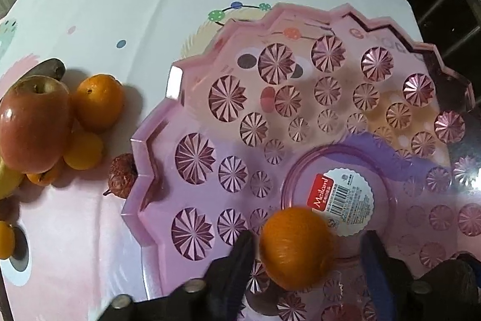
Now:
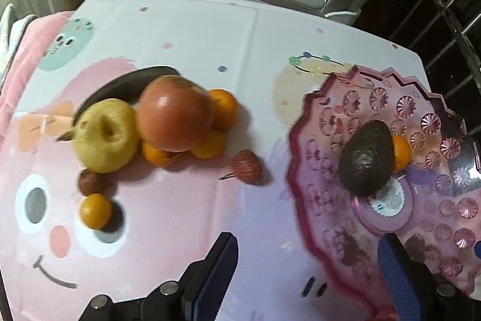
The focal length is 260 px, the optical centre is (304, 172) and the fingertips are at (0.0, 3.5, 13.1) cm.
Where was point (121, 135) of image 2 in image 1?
[0, 159]
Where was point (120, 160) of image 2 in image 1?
[7, 185]
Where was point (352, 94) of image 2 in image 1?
[278, 50]
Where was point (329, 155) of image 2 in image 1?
[237, 152]
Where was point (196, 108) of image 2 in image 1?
[40, 115]
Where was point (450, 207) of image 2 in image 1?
[446, 217]
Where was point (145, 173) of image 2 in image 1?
[38, 192]
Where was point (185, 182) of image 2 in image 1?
[72, 199]
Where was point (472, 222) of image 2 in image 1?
[477, 241]
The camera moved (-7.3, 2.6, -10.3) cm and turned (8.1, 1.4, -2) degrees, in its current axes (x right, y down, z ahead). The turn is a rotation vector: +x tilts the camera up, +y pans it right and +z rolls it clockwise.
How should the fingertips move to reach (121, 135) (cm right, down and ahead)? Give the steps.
In image 1: (0, 159)
Lens distortion: too large to triangulate
Depth ≈ 18.7 cm
Right of the camera ≈ -16.4 cm
Down from the camera ≈ -3.2 cm
From the fingertips = (right, down, depth) - fingertips = (-16.4, -3.2, 18.7) - (0.0, 3.5, 13.1) = (-16.4, -6.7, 5.6) cm
Between the fingers? no
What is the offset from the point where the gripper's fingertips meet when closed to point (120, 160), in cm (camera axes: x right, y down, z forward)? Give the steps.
In image 1: (7, 185)
Lens distortion: too large to triangulate
Depth ≈ 19.2 cm
Right of the camera ≈ -16.7 cm
Down from the camera ≈ -1.0 cm
From the fingertips = (right, down, depth) - fingertips = (-16.7, -1.0, 19.2) - (0.0, 3.5, 13.1) = (-16.7, -4.5, 6.1) cm
Between the fingers? no
